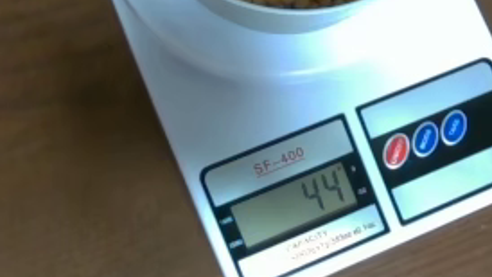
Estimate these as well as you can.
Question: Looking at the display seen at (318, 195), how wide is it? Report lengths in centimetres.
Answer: 1.9 centimetres

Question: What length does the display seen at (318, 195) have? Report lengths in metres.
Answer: 0.051 metres

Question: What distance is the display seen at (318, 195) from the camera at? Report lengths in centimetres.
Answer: 25.1 centimetres

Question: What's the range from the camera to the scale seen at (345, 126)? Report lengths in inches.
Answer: 10.0 inches

